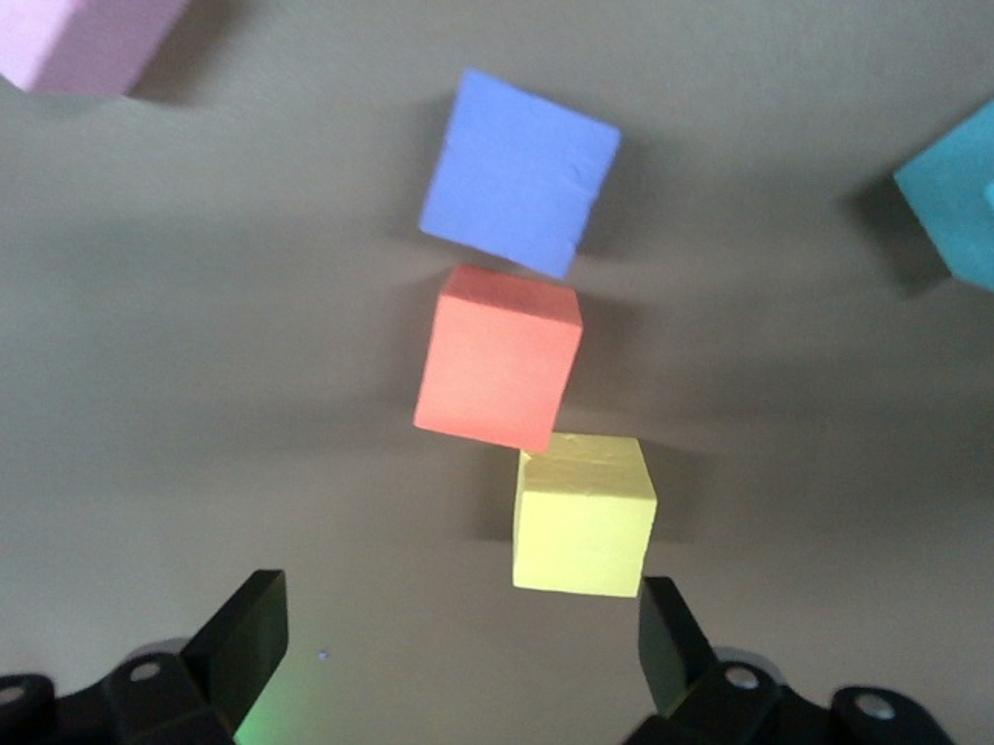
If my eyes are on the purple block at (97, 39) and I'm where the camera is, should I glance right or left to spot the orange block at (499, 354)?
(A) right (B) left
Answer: (A) right
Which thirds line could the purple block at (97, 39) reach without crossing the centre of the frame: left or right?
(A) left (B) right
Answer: (A) left
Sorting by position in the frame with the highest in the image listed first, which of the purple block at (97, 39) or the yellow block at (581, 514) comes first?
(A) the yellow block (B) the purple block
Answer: (B) the purple block
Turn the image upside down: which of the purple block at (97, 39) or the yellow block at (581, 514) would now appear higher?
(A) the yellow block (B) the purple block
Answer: (A) the yellow block
